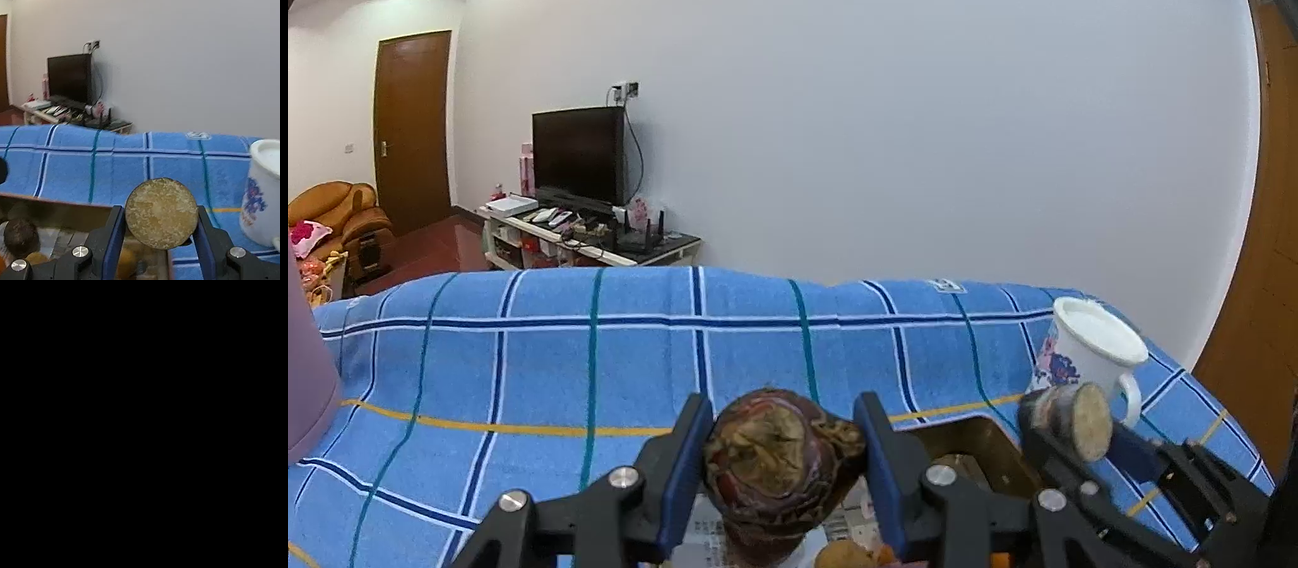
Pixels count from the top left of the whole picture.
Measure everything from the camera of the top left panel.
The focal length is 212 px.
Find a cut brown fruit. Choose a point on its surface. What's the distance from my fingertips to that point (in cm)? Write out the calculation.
Where the fingertips would meet: at (158, 215), depth ~ 12.9 cm
Cut brown fruit: at (161, 213), depth ~ 10.2 cm
Forward = object depth - fingertip depth = 10.2 - 12.9 = -2.7 cm
Right of the fingertips ~ 0.1 cm
Down from the fingertips ~ -0.9 cm
Total distance = sqrt(forward**2 + right**2 + down**2) = sqrt((-2.7)**2 + 0.1**2 + (-0.9)**2) = 2.8 cm
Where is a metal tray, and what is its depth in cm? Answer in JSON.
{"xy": [44, 206], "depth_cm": 18.9}
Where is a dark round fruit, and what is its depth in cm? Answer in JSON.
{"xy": [21, 236], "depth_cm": 16.2}
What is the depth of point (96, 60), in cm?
163.0
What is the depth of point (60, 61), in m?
1.734
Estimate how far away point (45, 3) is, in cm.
188.6
